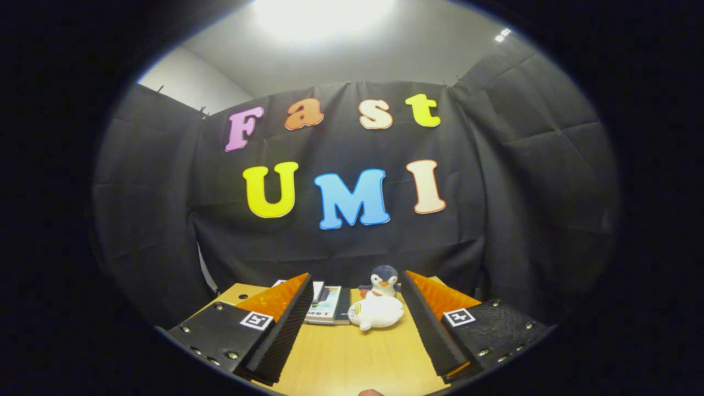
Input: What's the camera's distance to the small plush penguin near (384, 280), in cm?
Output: That's 59.9 centimetres.
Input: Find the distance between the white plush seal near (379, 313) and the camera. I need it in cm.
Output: Around 48.2 centimetres.
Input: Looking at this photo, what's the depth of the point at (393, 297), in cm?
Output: It's roughly 55.1 centimetres from the lens.
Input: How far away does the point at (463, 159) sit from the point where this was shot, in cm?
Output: It's 83.1 centimetres away.
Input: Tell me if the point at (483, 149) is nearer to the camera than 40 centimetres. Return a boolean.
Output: false
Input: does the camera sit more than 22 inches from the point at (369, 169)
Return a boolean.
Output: true
